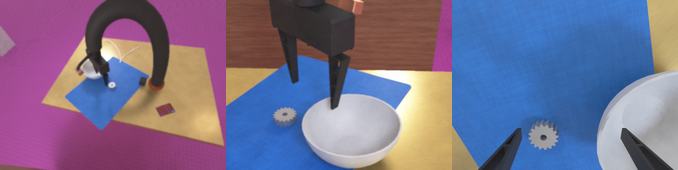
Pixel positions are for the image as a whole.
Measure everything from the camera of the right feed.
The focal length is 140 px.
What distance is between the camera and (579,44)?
0.576ft

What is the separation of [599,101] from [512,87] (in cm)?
12.4

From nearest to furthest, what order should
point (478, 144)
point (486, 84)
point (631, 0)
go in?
point (631, 0)
point (486, 84)
point (478, 144)

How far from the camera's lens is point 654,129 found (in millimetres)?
208

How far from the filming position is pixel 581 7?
0.534 ft

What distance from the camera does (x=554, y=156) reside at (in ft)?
0.758

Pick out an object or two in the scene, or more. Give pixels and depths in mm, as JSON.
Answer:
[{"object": "bowl", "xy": [642, 120], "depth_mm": 204}, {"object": "gear", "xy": [545, 130], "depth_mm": 200}]

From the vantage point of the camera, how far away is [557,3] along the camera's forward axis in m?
0.162

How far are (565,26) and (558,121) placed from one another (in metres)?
0.132

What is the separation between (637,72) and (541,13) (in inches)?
5.65

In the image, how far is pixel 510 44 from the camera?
0.177 metres

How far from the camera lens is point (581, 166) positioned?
0.778ft

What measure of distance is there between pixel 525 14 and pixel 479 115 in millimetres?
159

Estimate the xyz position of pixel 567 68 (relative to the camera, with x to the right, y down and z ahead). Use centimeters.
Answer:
(0.3, -2.3, 18.5)

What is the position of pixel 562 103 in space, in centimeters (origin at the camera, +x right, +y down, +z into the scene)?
(-0.4, 2.7, 20.1)

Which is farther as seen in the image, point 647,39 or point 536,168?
point 536,168

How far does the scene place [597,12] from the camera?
0.539 feet
